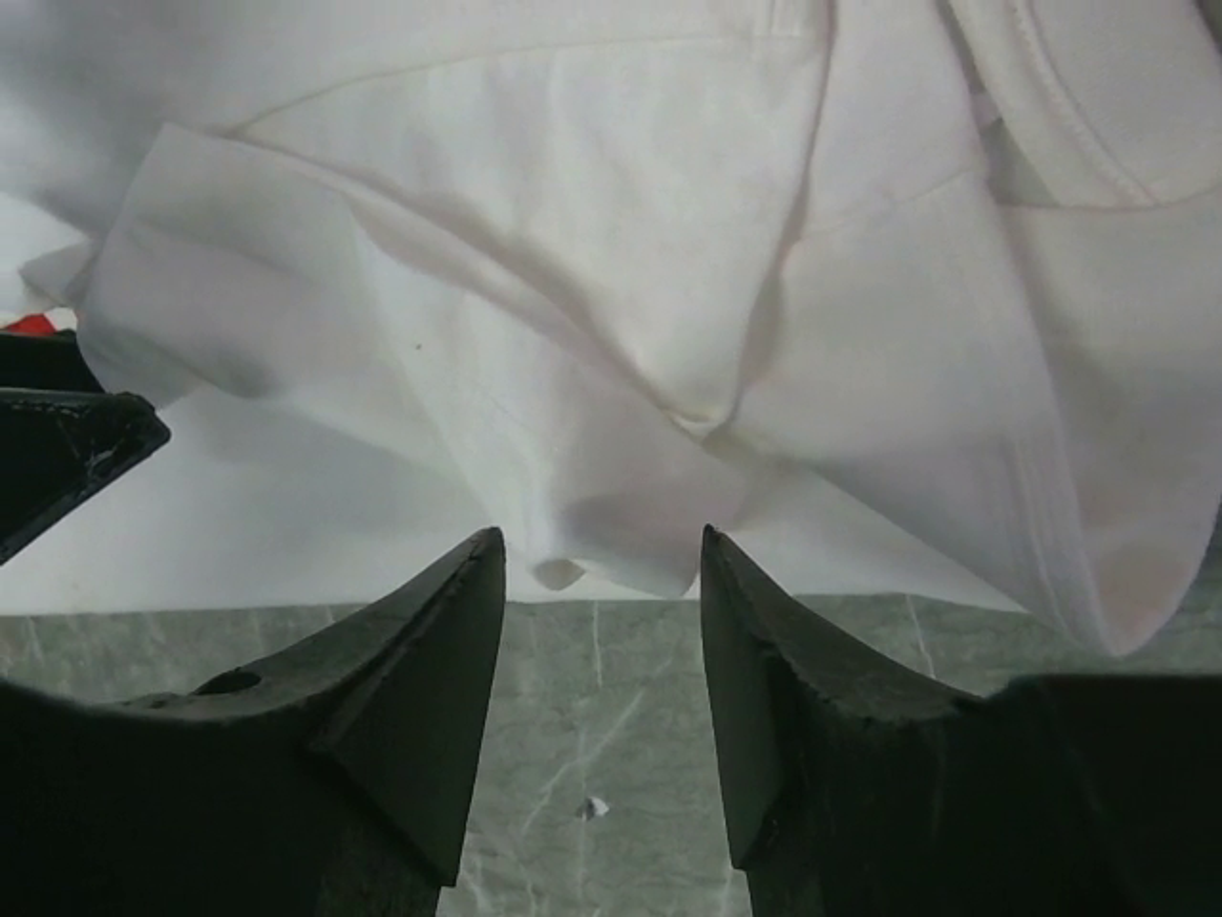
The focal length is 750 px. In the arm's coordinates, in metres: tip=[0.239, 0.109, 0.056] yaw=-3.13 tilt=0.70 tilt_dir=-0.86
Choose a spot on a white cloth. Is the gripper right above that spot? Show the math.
White cloth: pixel (596, 277)
Going straight down, the gripper lands at: (638, 516)
Error right in the picture ≈ -0.025 m
Error up in the picture ≈ 0.046 m
Picture right, in the arm's axes = (cos(yaw), sin(yaw)) = (cos(-3.13), sin(-3.13)) = (-1.000, -0.012)
Picture up, in the arm's axes = (-sin(yaw), cos(yaw)) = (0.012, -1.000)
Move = error right × picture right + error up × picture up = -0.025 × (-1.000, -0.012) + 0.046 × (0.012, -1.000) = (0.026, -0.046) m
New position = tip + move = (0.239, 0.109) + (0.026, -0.046) = (0.265, 0.063) m
Length of the move = √(0.026² + (-0.046)²) = 0.053 m
Lined up (within 0.02 m)? 0.053 ≥ 0.02, so no
